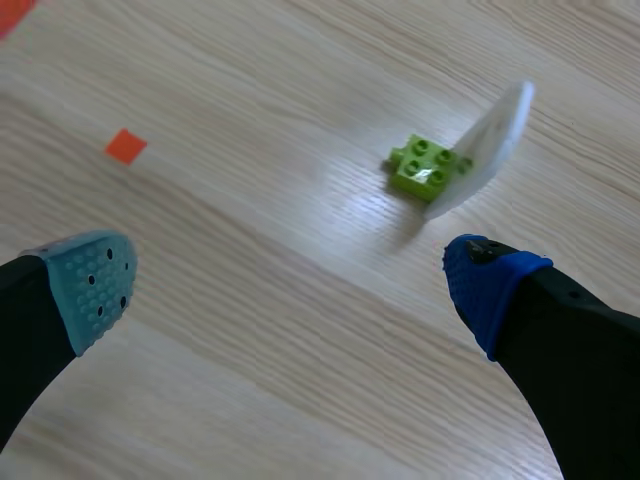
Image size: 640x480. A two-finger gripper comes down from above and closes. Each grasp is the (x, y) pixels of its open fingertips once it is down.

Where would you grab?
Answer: [[468, 124], [513, 149]]

